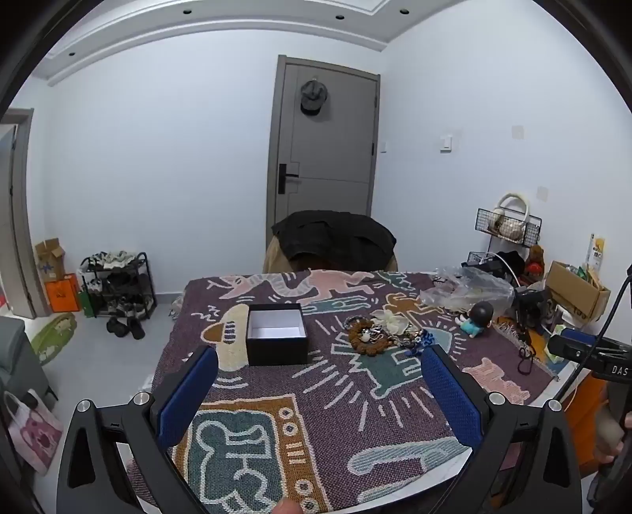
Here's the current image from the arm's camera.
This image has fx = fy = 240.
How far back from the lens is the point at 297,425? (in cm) 28.4
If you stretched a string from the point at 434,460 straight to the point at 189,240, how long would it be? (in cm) 195.0
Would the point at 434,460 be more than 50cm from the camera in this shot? No.
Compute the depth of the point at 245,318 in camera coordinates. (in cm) 52.1
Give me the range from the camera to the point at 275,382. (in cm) 35.9
